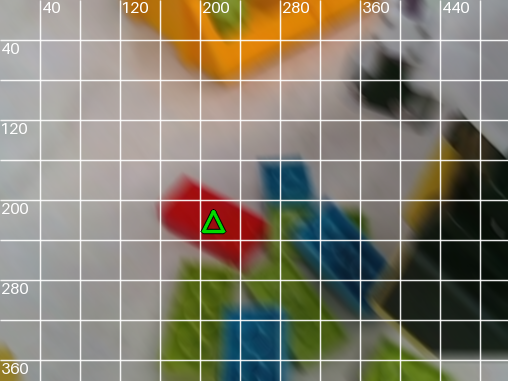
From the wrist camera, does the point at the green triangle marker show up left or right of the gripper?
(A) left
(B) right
A

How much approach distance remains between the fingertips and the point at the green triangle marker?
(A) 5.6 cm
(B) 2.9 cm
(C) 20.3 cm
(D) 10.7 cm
C

